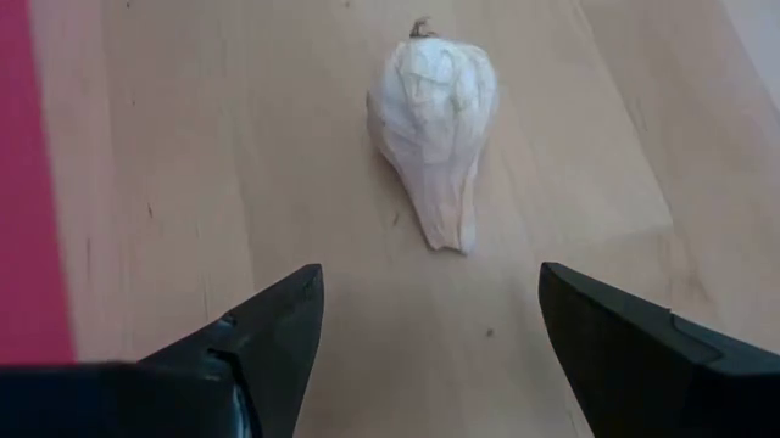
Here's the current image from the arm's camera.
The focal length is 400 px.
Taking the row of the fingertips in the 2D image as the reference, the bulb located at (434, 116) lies above it.
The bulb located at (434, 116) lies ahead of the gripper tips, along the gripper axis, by 0.6 inches.
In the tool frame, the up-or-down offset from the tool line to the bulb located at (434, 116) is 1.7 inches up.
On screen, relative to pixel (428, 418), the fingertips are higher.
